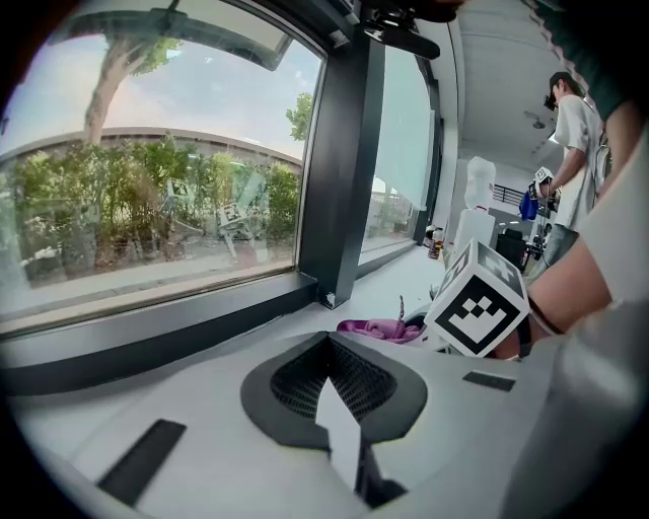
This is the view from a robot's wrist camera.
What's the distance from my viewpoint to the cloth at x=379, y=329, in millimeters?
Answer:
204 mm
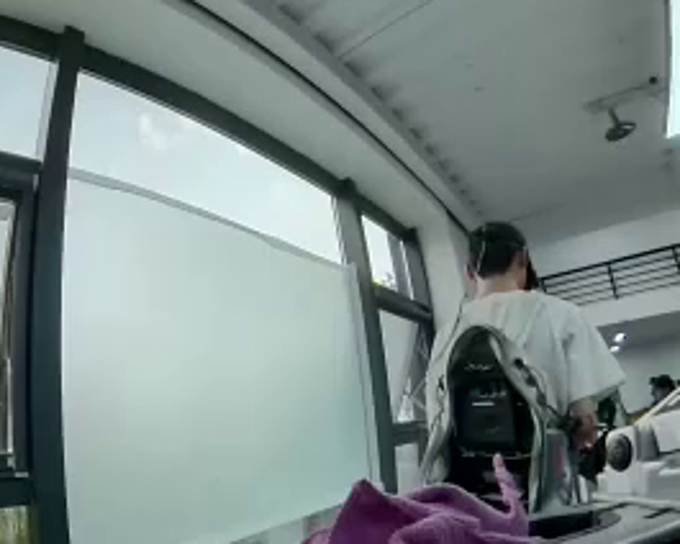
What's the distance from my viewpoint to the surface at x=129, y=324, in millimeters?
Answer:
1018 mm
